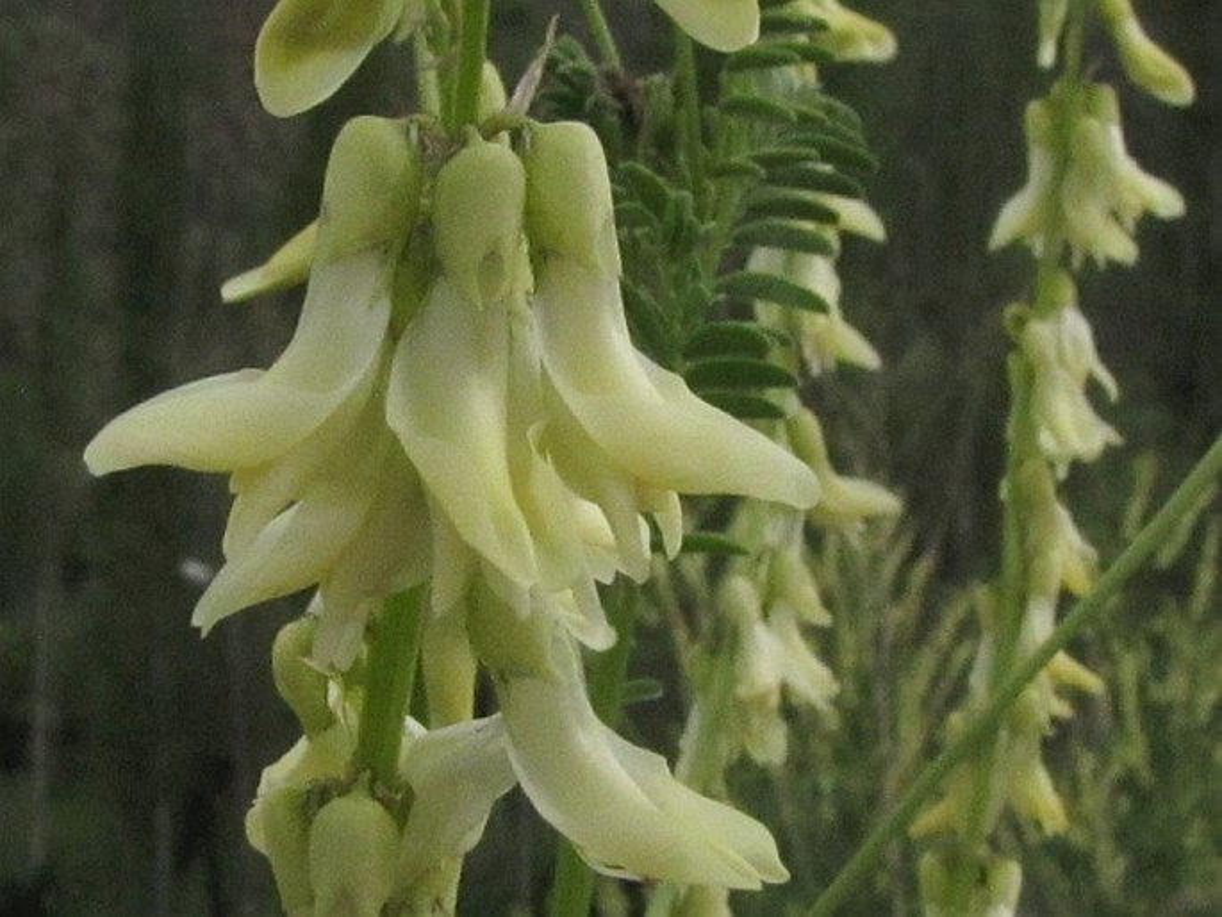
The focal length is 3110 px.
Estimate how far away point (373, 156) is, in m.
0.103
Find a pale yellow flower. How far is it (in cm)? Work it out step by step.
Location: (623, 791)
Edges: (498, 694), (755, 887)
Size in pixels = sqrt((755 - 498)^2 + (887 - 694)^2) = 321 px
True size ≈ 1.1 cm
Depth = focal length * true size / size in pixels = 3110 * 1.1 / 321 = 10.7 cm
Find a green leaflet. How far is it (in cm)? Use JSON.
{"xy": [769, 289], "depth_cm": 15.9}
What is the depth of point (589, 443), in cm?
10.3
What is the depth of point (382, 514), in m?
0.101
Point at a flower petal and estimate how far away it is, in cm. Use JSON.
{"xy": [462, 421], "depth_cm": 10.0}
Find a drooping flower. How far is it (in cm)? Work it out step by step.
Location: (311, 418)
Edges: (263, 600), (370, 118)
Size in pixels = sqrt((370 - 263)^2 + (600 - 118)^2) = 494 px
True size ≈ 1.6 cm
Depth = focal length * true size / size in pixels = 3110 * 1.6 / 494 = 10.1 cm
